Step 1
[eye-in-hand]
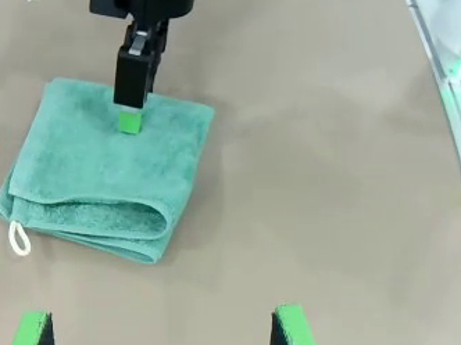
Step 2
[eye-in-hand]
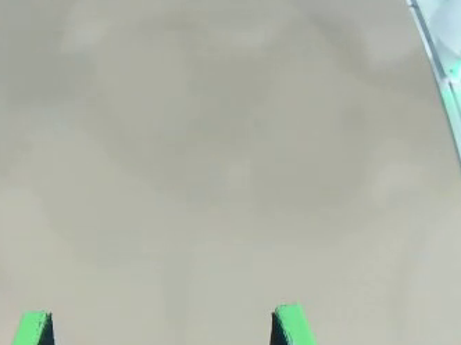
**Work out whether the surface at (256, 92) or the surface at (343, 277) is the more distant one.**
the surface at (256, 92)

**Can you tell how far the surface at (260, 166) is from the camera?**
51.3 cm

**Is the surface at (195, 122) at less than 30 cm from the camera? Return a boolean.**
false

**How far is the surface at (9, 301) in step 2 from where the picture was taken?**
40.9 cm

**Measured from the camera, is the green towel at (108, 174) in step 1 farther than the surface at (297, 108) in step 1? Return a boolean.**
false

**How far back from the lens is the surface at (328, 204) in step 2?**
49.9 cm

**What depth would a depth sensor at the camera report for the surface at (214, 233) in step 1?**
46.8 cm

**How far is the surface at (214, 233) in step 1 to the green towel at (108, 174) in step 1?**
11.7 cm

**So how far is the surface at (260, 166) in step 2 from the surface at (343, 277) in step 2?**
13.9 cm

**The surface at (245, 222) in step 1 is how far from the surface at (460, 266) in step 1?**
23.0 cm

